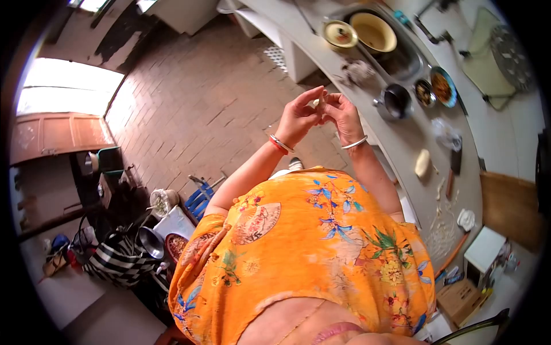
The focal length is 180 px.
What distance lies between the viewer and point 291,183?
28.8 centimetres

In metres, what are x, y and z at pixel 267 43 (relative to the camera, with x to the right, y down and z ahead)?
(-0.118, -1.113, 1.217)

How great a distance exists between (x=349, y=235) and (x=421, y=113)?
66.0cm

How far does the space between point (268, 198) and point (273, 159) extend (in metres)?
0.113

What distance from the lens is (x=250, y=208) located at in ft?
0.843

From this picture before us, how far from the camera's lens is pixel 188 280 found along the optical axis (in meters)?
0.179

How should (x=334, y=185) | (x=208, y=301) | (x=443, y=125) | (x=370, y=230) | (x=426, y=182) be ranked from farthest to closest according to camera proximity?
(x=426, y=182), (x=443, y=125), (x=334, y=185), (x=370, y=230), (x=208, y=301)

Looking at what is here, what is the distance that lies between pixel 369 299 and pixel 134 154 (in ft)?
8.049

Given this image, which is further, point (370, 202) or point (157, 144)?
point (157, 144)

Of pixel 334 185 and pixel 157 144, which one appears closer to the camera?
pixel 334 185

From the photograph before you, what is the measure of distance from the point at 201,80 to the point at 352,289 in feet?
5.827

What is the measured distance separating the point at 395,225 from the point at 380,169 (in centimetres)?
14.7

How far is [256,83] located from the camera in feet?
4.312

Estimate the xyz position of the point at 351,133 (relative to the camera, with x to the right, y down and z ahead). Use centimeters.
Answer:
(14.3, -8.0, 33.1)

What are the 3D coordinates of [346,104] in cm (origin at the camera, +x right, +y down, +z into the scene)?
(14.6, -15.3, 35.1)

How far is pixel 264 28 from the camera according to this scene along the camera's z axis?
28.58 inches

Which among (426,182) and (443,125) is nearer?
(443,125)

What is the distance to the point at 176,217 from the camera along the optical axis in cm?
108.2

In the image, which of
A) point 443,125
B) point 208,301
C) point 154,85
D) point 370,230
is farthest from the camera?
point 154,85

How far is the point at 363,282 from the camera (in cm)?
16.0

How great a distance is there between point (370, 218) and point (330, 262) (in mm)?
92

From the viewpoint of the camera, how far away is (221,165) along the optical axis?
1.466 metres

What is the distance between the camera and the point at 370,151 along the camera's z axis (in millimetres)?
341
